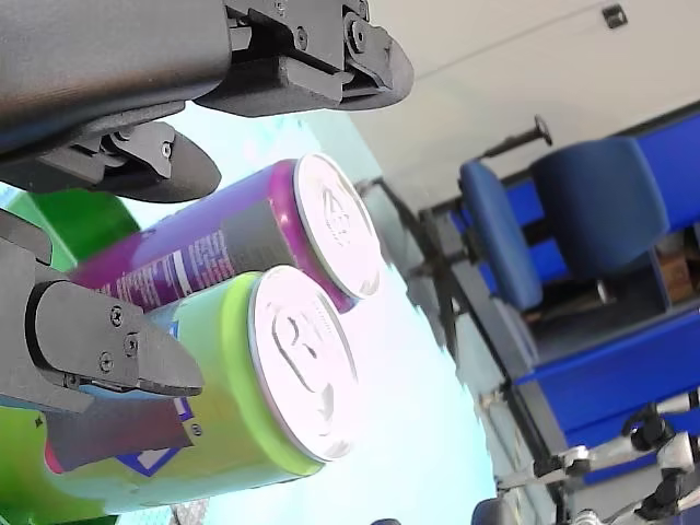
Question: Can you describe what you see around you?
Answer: Two drink cans, one purple and one green, lie on a bright, pale surface close to dark gripper fingers. Behind them is a room seen at a tilt, with a blue chair, blue panels and a light-coloured floor or wall. Something green is also partly visible at the left behind the fingers.

Question: The green can at x=219, y=415 or the purple can at x=219, y=246, farther from camera?
Answer: the purple can

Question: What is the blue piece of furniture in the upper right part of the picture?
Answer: It is a blue chair, seen tilted on its side.

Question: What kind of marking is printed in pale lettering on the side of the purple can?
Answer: There is a block of small printed text on its side.

Question: Which is closest to the camera between the spot at x=549, y=257 and the spot at x=430, y=268?
Answer: the spot at x=430, y=268

Question: Find which of the spot at x=594, y=85 and the spot at x=493, y=328 lies farther from the camera.
Answer: the spot at x=493, y=328

